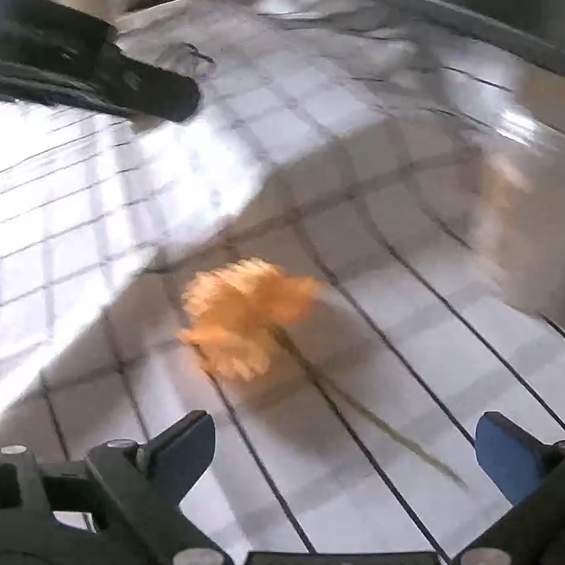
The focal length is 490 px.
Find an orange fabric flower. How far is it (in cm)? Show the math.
Pixel: (236, 306)
Edge pixels: (220, 375), (262, 260)
Span in pixels = sqrt((262 - 220)^2 + (375 - 260)^2) = 122 px
Real span: about 5.5 cm
Depth = focal length * real span / span in pixels = 490 * 5.5 / 122 = 22.1 cm
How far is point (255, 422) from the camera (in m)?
0.195
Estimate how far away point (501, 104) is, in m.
0.346
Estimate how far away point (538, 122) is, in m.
0.170
